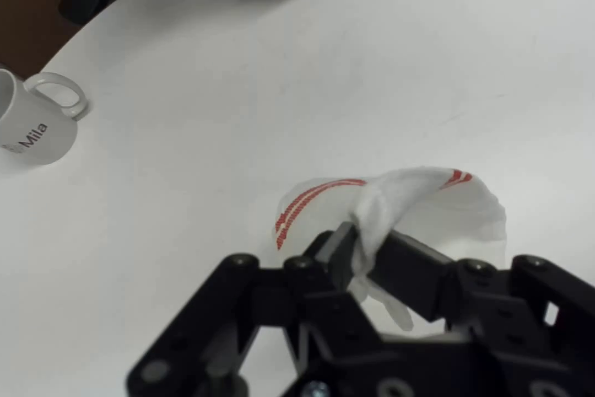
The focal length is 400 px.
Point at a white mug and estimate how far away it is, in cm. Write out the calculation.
Location: (36, 124)
Edge pixels: (2, 148), (42, 72)
Span in the image = sqrt((42 - 2)**2 + (148 - 72)**2) = 86 px
Actual span ~ 10.1 cm
Distance = focal length * actual span / span in the image = 400 * 10.1 / 86 = 47.0 cm
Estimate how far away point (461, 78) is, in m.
0.421
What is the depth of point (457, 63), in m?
0.426
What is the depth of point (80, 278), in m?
0.476
